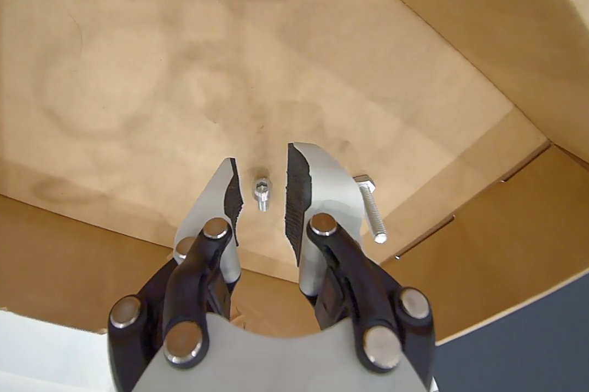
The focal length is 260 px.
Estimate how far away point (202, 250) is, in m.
0.08
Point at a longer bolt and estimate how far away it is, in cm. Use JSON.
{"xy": [372, 207], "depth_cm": 14.2}
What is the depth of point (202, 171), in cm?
15.1
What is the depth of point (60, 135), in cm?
13.4
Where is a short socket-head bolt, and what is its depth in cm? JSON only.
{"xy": [262, 193], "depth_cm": 15.2}
